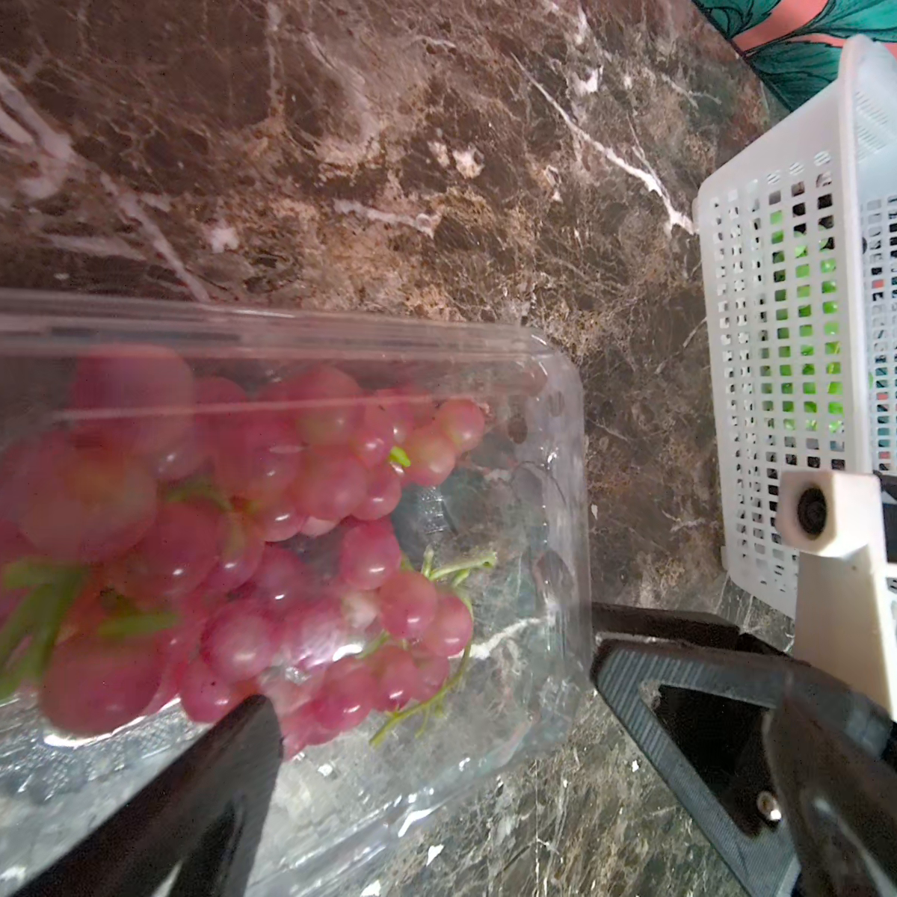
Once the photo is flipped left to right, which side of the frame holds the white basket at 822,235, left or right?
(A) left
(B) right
A
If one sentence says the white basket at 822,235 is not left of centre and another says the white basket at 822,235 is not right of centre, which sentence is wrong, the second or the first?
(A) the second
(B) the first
A
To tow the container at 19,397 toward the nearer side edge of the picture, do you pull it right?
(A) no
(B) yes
A
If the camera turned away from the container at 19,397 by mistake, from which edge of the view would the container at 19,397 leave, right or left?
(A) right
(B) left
B
